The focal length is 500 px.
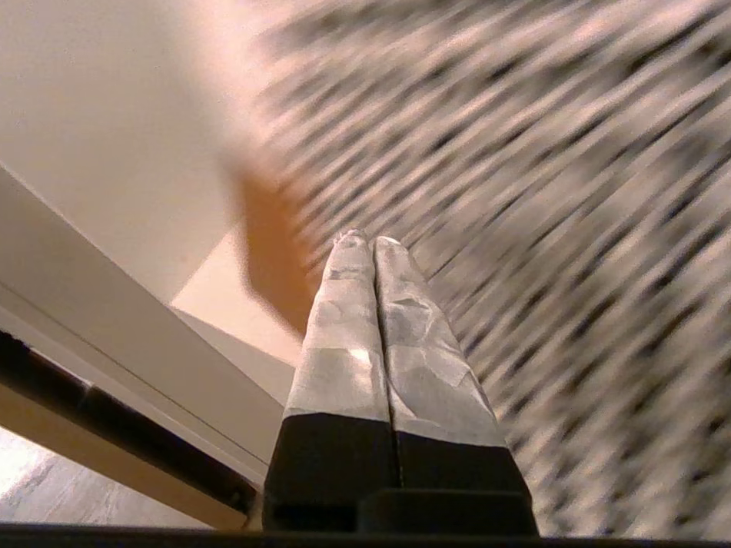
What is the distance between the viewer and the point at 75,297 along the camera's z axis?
507 millimetres

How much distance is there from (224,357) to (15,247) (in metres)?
0.29

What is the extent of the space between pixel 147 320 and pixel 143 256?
8.6 centimetres

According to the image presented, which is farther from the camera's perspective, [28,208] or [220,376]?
[220,376]

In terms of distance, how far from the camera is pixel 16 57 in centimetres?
41.1

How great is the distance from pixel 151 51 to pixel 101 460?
563 millimetres

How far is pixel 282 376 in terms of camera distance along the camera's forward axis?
719 mm

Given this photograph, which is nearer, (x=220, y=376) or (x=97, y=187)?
(x=97, y=187)

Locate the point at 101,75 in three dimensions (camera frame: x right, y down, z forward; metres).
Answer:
(-0.259, -0.195, 0.462)

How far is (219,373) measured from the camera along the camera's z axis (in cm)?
66.4

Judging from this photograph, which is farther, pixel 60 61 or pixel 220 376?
pixel 220 376

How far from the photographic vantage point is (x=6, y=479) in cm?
136.0

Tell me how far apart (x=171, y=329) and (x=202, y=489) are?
39.0cm

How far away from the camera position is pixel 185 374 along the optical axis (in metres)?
0.63

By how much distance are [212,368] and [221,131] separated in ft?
1.02

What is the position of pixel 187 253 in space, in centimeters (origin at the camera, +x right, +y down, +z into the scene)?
(-21.2, -2.5, 57.2)

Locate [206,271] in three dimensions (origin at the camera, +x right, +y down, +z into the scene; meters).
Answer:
(-0.193, -0.003, 0.582)

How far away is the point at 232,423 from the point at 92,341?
251mm

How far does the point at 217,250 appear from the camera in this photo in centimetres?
59.7

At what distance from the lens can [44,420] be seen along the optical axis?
2.008 ft

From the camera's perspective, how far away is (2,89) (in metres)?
0.41
